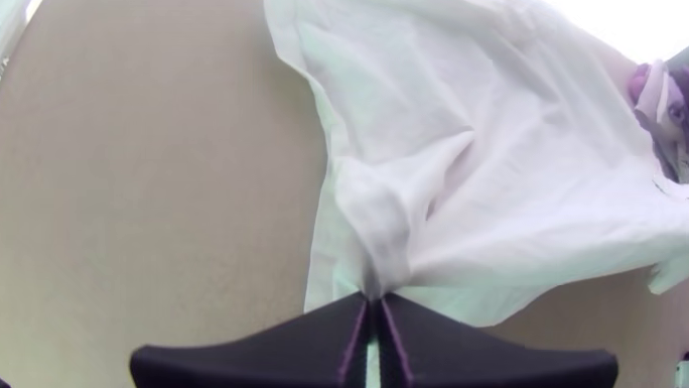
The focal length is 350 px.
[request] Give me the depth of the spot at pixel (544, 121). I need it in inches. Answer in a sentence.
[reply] From the viewpoint of this photo, the spot at pixel (544, 121) is 13.4 inches away.
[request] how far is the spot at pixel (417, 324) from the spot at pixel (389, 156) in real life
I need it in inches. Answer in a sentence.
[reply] The distance of the spot at pixel (389, 156) from the spot at pixel (417, 324) is about 8.3 inches.
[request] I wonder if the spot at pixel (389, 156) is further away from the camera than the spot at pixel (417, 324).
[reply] Yes
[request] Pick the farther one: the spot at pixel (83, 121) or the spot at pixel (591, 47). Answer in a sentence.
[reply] Between the spot at pixel (591, 47) and the spot at pixel (83, 121), the one that lies farther from the camera is the spot at pixel (591, 47).
